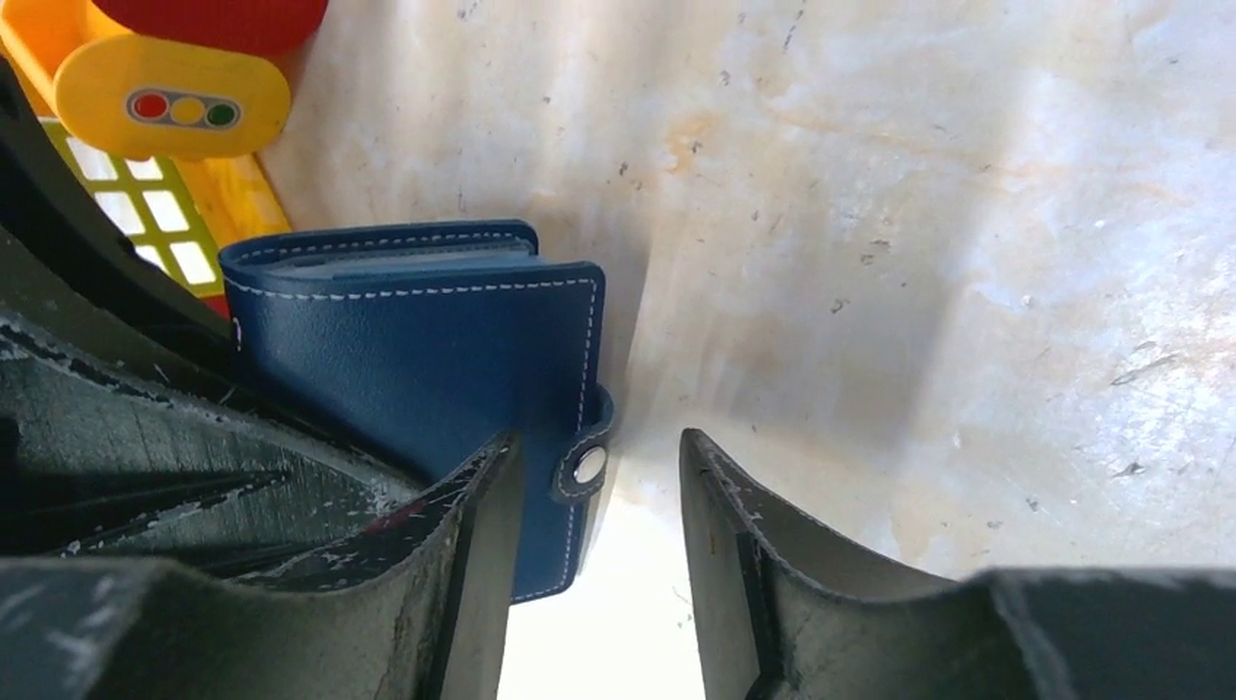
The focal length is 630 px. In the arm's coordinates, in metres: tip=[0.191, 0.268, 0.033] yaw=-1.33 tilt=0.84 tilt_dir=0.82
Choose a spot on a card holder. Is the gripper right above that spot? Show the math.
Card holder: at (419, 331)
Where the gripper would land: (644, 418)
Offset right in the picture ≈ -0.027 m
Offset up in the picture ≈ 0.027 m
Picture right, in the arm's axes = (cos(yaw), sin(yaw)) = (cos(-1.33), sin(-1.33)) = (0.238, -0.971)
Picture up, in the arm's axes = (-sin(yaw), cos(yaw)) = (0.971, 0.238)
Move = offset right * picture right + offset up * picture up = -0.027 * (0.238, -0.971) + 0.027 * (0.971, 0.238) = (0.020, 0.033) m
Goal = tip + move = (0.191, 0.268) + (0.020, 0.033) = (0.211, 0.301) m
Length of the move = sqrt(0.020^2 + 0.033^2) = 0.039 m
Lined up (within 0.02 m)? 0.039 >= 0.02, so no
